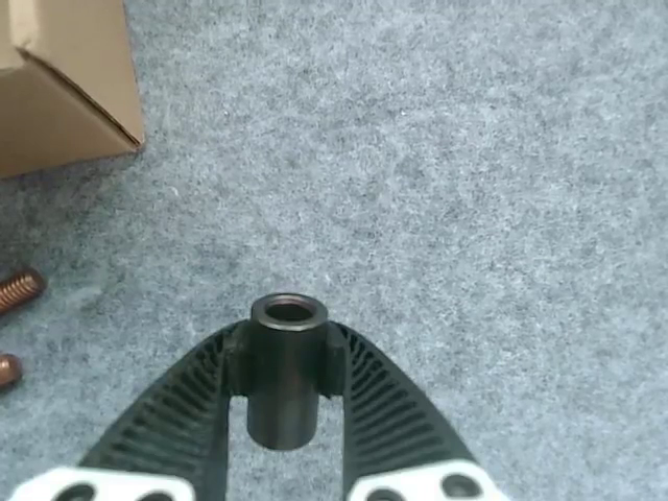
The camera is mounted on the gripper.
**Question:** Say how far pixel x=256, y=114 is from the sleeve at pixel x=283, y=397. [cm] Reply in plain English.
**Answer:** Measured point to point, pixel x=256, y=114 and the sleeve at pixel x=283, y=397 are 9.7 centimetres apart.

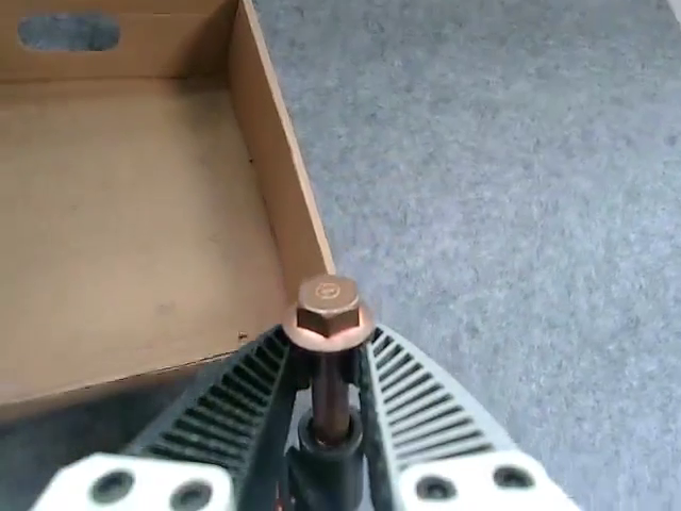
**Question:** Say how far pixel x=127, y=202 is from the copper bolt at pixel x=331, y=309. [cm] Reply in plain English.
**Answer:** Measured point to point, pixel x=127, y=202 and the copper bolt at pixel x=331, y=309 are 19.0 centimetres apart.

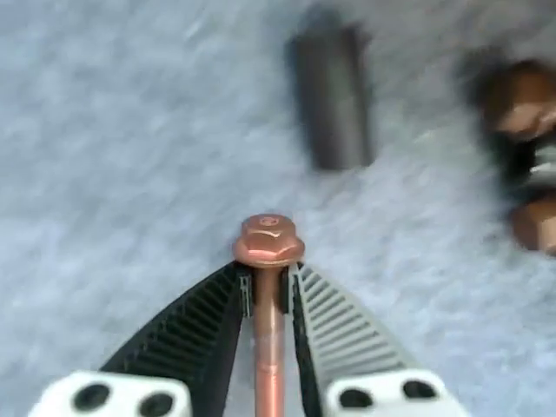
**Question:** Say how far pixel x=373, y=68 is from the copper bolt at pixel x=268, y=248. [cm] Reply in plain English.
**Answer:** Measured point to point, pixel x=373, y=68 and the copper bolt at pixel x=268, y=248 are 6.0 centimetres apart.

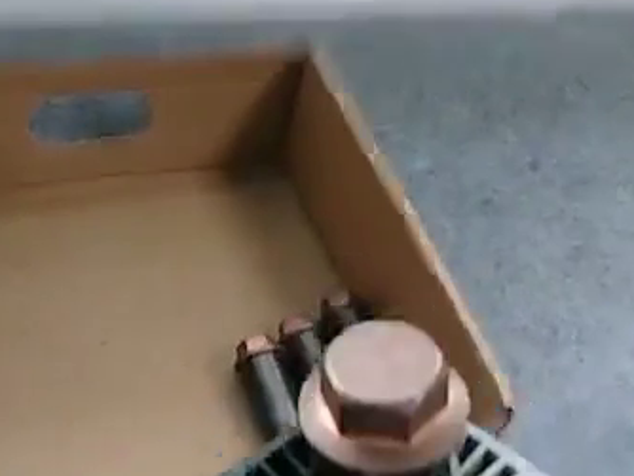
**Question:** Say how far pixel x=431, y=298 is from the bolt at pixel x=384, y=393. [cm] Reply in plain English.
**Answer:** Measured point to point, pixel x=431, y=298 and the bolt at pixel x=384, y=393 are 18.1 centimetres apart.

